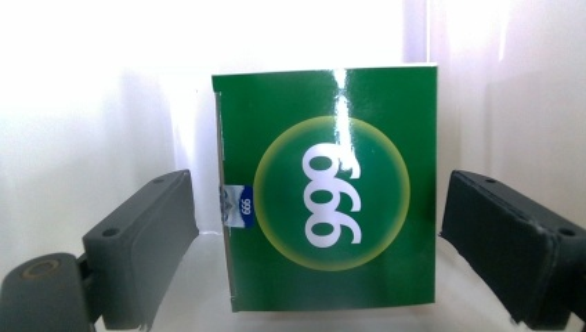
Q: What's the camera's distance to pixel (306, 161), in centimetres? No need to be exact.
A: 8 centimetres.
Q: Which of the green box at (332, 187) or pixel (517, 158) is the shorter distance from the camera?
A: The green box at (332, 187).
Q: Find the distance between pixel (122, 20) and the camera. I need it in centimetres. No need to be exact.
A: 18 centimetres.
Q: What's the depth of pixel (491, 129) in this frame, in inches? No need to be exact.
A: 7 inches.
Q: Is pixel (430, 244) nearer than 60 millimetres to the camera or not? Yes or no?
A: No.
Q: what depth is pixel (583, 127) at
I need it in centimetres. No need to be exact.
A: 18 centimetres.
